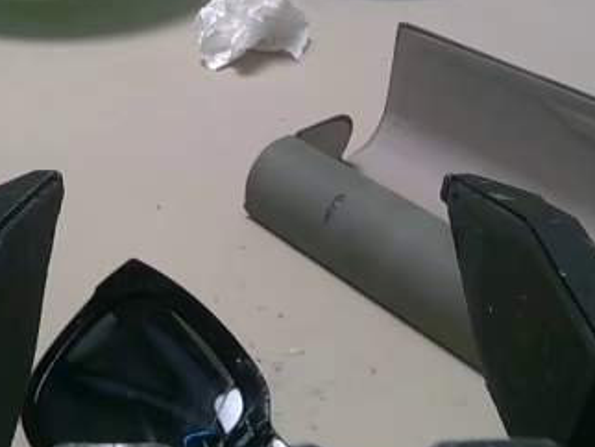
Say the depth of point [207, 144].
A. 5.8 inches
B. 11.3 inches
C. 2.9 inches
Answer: B.
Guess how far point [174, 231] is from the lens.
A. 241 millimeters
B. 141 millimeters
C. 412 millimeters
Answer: A.
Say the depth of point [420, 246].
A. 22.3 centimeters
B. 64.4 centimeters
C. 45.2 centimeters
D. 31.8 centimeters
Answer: A.
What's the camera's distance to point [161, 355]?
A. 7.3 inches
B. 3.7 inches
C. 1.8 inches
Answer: A.
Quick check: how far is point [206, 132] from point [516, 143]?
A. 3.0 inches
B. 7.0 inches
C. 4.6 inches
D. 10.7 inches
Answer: C.
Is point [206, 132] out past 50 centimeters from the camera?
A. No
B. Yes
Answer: A.
